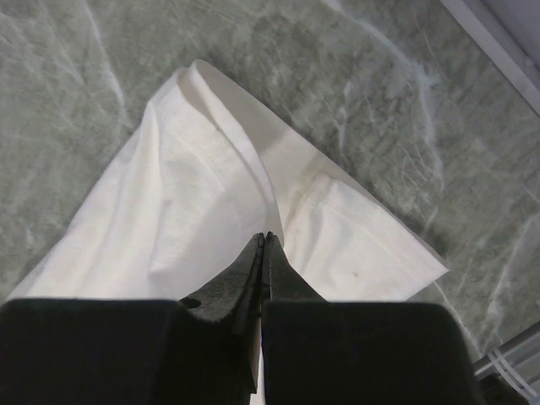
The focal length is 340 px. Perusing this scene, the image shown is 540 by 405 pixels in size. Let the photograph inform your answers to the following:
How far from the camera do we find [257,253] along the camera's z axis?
11.9 centimetres

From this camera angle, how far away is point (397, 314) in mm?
33

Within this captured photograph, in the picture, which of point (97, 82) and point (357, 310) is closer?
point (357, 310)

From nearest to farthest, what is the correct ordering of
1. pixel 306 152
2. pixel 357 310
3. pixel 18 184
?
pixel 357 310
pixel 306 152
pixel 18 184

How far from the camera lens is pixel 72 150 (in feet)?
0.746

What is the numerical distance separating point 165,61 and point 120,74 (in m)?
0.030

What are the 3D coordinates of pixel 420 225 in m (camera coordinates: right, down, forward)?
(0.108, 0.016, 0.237)

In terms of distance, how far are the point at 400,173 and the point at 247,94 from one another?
113 millimetres

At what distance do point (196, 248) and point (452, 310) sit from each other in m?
0.209

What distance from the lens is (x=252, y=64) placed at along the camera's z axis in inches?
7.90

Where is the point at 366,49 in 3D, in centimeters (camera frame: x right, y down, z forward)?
(5.7, -9.0, 19.4)

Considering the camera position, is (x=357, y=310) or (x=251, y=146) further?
(x=251, y=146)

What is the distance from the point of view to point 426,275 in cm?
23.3

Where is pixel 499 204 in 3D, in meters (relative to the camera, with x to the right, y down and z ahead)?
(0.161, 0.001, 0.228)

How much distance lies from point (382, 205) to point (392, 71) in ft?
0.286

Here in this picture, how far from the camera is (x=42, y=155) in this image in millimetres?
230

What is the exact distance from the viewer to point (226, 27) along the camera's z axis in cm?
19.3

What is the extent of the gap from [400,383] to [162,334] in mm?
22

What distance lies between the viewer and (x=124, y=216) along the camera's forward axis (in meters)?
0.231

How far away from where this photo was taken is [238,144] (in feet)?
0.643

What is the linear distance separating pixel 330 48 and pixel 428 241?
15.2cm

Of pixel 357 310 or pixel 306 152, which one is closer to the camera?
pixel 357 310

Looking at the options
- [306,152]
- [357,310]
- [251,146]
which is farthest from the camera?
[306,152]
